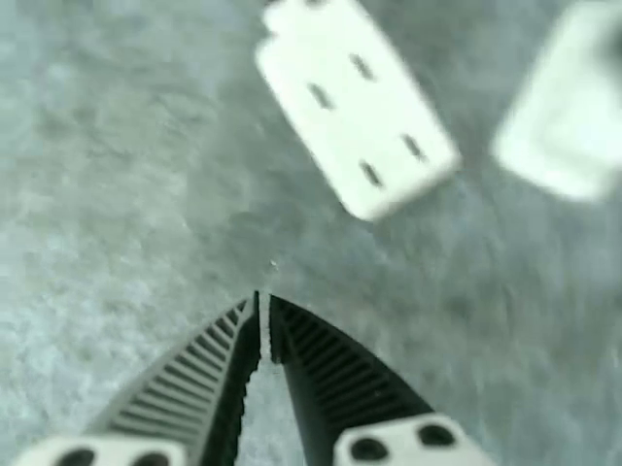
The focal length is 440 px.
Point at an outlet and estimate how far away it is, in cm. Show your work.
Pixel: (355, 108)
Endpoints: (296, 131), (399, 65)
Size in pixels = sqrt((399 - 296)**2 + (131 - 65)**2) = 122 px
Physical size ~ 2.9 cm
Distance = focal length * physical size / size in pixels = 440 * 2.9 / 122 = 10.5 cm
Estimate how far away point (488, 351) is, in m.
0.129
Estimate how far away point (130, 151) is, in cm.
12.9
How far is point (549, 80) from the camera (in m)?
0.118
